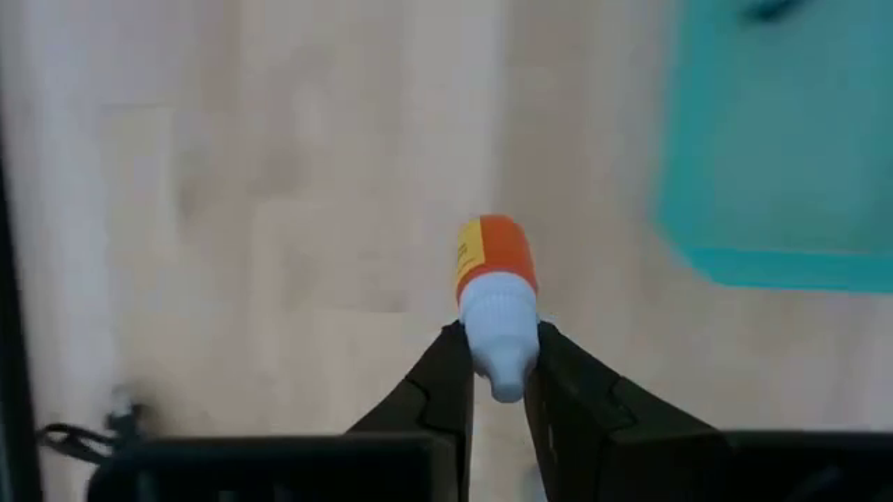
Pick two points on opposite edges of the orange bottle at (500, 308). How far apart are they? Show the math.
Real size ≈ 1.7 cm
Edges: (458, 310), (536, 307)
Size in the image = √((536 − 458)² + (310 − 307)²) = 78 px
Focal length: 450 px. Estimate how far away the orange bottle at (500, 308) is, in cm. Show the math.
Depth = focal length × real size / size in the image = 450 × 1.7 / 78 = 9.8 cm
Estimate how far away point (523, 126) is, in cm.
24.0
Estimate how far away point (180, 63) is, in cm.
25.7
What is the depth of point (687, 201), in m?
0.235
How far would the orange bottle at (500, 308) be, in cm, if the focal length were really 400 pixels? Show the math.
Depth = focal length × real size / size in the image = 400 × 1.7 / 78 = 8.7 cm
